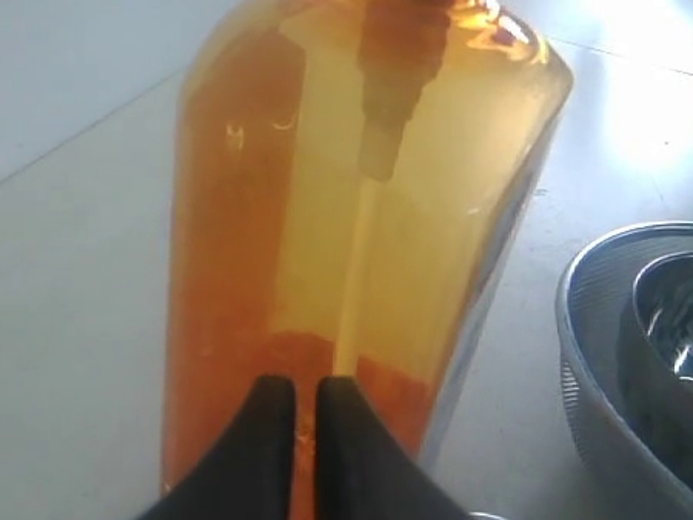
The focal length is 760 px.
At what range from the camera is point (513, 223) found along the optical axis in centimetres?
49.3

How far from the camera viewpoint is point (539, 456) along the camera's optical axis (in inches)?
13.59

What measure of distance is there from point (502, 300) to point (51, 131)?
0.965 feet

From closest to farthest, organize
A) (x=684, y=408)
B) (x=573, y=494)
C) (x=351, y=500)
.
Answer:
(x=351, y=500) < (x=684, y=408) < (x=573, y=494)

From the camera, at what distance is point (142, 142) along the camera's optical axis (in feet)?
1.676

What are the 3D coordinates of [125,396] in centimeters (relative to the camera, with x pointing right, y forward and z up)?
(-9.7, 33.1, -6.0)

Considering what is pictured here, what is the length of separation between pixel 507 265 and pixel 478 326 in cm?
8.0

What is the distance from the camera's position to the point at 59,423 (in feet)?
1.031

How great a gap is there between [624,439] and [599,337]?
0.261 feet

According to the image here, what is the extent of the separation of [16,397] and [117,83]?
0.271 meters

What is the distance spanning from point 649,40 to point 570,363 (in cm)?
71.4

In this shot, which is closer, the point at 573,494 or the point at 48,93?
the point at 573,494

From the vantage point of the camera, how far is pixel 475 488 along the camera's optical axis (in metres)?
0.325

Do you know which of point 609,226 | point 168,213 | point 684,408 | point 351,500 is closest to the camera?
point 351,500

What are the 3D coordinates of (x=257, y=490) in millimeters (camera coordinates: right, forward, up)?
(-9, 80, -24)

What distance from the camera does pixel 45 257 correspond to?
39.8cm

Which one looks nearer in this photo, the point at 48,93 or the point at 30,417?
the point at 30,417

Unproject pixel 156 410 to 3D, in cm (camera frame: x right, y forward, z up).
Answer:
(-8.3, 32.7, -6.5)

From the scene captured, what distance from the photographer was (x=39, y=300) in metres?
0.371

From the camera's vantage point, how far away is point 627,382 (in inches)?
12.50

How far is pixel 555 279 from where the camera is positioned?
0.463 meters

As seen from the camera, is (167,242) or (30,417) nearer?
(30,417)

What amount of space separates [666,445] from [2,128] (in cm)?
37.2
